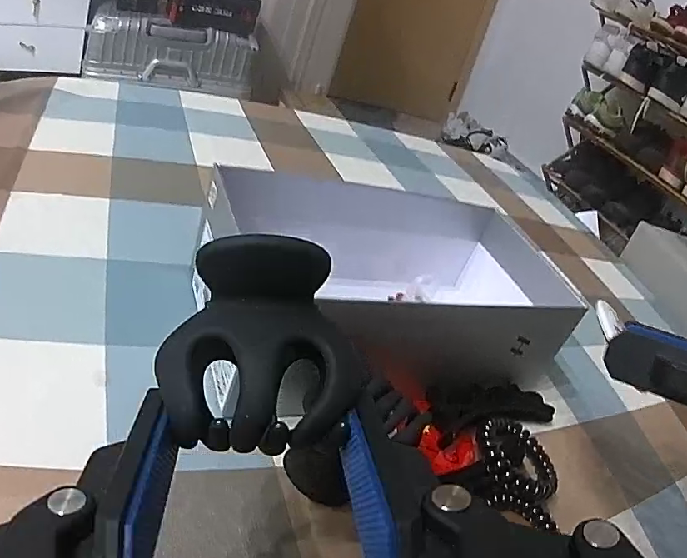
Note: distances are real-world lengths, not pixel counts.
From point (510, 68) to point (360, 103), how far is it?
2.408ft

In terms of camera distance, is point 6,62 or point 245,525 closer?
point 245,525

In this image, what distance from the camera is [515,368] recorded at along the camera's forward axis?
256 millimetres

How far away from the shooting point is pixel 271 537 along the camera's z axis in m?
0.162

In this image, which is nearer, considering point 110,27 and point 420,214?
point 420,214

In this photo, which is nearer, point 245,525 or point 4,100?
point 245,525

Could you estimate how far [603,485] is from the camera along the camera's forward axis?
241 millimetres

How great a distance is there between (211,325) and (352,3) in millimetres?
1640

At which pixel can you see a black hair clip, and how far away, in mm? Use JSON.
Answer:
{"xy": [258, 351], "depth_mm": 113}

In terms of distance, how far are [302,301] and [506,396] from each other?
0.164 meters

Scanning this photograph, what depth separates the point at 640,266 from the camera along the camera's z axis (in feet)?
1.735

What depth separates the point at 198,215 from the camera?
30.9 cm

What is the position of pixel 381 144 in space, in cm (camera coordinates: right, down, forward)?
(4.4, -14.6, 54.9)

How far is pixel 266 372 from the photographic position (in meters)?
0.110

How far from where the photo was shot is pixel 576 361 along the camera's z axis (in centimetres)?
33.2

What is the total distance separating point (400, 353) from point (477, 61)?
247.8cm

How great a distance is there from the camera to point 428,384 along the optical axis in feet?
0.765

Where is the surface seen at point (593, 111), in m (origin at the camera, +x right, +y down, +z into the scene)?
(0.852, -0.544, 1.504)
